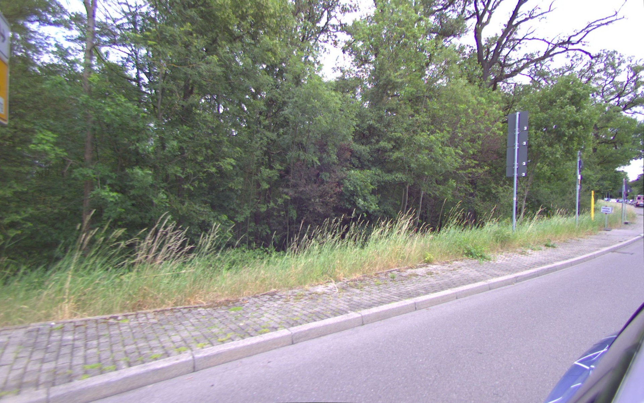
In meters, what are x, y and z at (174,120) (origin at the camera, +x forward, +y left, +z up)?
(10.67, 4.59, 2.38)

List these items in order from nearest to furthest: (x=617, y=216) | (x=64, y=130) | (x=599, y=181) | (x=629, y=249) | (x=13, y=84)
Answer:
(x=13, y=84)
(x=64, y=130)
(x=629, y=249)
(x=617, y=216)
(x=599, y=181)

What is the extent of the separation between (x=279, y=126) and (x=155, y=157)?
19.7 ft

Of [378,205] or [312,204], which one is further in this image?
[378,205]

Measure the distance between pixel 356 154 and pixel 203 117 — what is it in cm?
778

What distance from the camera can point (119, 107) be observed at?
7752 mm

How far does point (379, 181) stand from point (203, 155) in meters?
7.42

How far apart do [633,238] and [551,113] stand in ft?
28.9

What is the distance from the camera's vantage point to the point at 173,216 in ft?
31.3

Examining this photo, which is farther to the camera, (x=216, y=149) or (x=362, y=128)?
(x=362, y=128)

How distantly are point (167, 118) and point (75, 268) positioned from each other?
5137mm

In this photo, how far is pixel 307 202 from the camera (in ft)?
42.2

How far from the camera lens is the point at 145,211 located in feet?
33.2

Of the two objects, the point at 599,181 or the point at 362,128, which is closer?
the point at 362,128

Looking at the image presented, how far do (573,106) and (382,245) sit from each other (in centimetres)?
1721

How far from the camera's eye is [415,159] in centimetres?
1552

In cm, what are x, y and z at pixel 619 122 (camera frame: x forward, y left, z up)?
(3861, -3494, 835)

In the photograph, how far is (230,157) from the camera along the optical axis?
11.3m

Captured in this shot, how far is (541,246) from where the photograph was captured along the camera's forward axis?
980cm

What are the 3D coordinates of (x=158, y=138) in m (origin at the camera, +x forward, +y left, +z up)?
(9.09, 4.35, 1.55)

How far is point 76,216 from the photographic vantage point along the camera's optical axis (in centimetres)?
992

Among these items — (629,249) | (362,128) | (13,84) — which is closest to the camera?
(13,84)

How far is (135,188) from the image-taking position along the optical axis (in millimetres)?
8338
